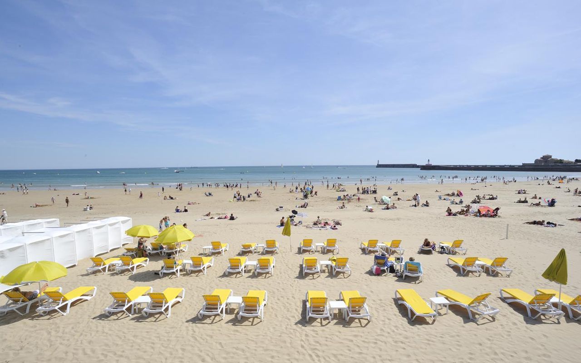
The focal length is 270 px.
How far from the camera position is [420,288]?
314 inches

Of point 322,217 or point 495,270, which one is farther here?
point 322,217

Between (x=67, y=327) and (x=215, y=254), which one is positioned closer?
(x=67, y=327)

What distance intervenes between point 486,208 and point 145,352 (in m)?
21.4

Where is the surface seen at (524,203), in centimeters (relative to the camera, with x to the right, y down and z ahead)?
(2180, 200, 2534)

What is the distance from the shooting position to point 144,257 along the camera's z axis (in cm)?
1040

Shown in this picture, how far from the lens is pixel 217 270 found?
9719 millimetres

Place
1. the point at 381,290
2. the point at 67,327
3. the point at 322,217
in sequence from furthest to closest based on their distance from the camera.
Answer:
the point at 322,217 → the point at 381,290 → the point at 67,327

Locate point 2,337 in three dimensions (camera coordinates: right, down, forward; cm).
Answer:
(-617, 333, 583)

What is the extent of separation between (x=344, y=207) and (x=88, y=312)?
20.1 m

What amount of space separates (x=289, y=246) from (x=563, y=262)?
29.5ft

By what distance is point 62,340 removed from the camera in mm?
5703

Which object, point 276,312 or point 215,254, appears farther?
point 215,254

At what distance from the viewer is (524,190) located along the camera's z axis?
34.4m

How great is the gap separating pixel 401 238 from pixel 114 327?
12150 mm

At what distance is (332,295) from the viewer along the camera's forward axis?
764 centimetres

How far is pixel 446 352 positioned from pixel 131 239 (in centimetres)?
1390

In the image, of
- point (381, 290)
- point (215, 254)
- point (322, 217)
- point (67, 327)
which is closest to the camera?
point (67, 327)

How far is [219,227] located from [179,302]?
9.40 meters

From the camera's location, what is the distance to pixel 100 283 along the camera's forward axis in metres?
8.59

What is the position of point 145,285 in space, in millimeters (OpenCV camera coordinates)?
(-4492, 3237, 8469)

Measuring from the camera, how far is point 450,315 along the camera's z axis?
6.53 m

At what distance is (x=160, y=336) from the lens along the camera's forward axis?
578 centimetres
